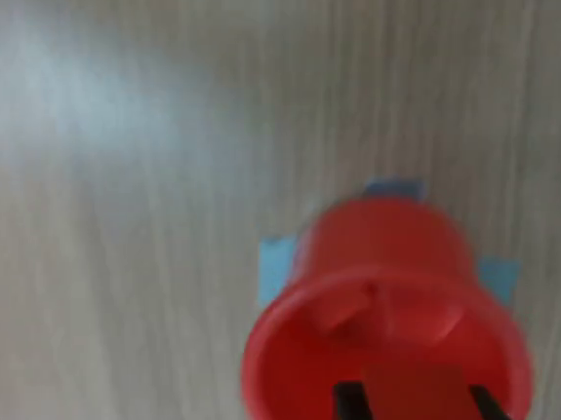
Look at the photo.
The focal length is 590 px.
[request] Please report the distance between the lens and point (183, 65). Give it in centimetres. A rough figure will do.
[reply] 24
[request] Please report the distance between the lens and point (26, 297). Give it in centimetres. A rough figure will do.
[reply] 30
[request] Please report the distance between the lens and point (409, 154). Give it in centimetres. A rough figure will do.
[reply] 24
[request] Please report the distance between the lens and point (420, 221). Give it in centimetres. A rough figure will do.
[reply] 23
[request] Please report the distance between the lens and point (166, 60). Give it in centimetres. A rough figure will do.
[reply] 24
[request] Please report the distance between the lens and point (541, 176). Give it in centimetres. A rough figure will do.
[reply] 24
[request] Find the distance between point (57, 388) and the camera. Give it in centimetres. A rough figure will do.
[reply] 32
